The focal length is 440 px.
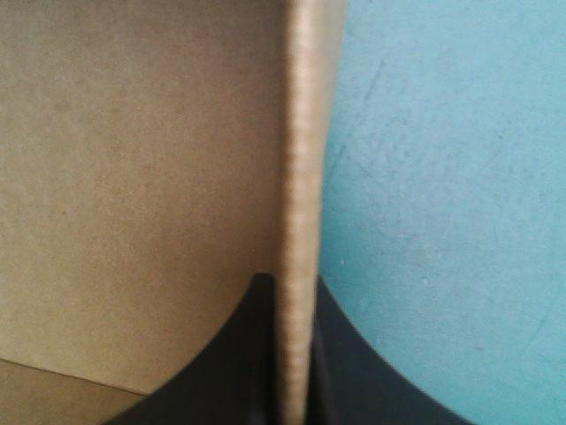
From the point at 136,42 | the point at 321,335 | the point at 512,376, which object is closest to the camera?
the point at 321,335

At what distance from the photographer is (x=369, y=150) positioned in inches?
10.05

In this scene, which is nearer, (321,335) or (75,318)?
(321,335)

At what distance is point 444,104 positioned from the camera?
0.828 feet

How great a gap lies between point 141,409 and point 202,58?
0.455 feet

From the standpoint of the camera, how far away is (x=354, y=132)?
0.841 feet

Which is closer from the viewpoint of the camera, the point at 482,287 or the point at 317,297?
the point at 317,297

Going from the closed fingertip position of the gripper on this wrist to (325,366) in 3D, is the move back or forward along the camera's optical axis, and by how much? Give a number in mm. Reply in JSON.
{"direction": "back", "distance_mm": 46}

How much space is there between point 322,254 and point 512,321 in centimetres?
11.1

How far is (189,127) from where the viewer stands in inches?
7.01

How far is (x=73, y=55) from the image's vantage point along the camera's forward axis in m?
0.18

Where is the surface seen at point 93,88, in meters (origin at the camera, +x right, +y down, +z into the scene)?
(-0.077, -0.042, 0.181)

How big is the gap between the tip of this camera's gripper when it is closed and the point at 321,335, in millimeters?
36

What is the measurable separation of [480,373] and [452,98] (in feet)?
0.51

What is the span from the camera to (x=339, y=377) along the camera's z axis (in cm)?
7.2

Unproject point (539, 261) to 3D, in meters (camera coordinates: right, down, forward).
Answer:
(0.144, 0.039, 0.246)

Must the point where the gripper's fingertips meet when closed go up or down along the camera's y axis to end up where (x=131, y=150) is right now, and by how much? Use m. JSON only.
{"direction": "up", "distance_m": 0.050}

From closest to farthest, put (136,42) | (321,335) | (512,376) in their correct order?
(321,335) < (136,42) < (512,376)

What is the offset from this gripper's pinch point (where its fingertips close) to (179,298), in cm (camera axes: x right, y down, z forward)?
(-4.7, 1.5, 7.3)

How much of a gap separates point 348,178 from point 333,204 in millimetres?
17

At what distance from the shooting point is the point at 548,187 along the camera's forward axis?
24.6cm

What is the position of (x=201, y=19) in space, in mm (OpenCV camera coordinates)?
(-31, -67, 171)

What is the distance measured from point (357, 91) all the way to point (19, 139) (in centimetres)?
17.5

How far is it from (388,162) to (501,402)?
0.485ft

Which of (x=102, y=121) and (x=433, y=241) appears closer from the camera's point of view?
(x=102, y=121)

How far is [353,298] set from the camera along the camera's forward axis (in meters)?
0.26

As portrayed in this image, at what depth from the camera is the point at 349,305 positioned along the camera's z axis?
0.26 m
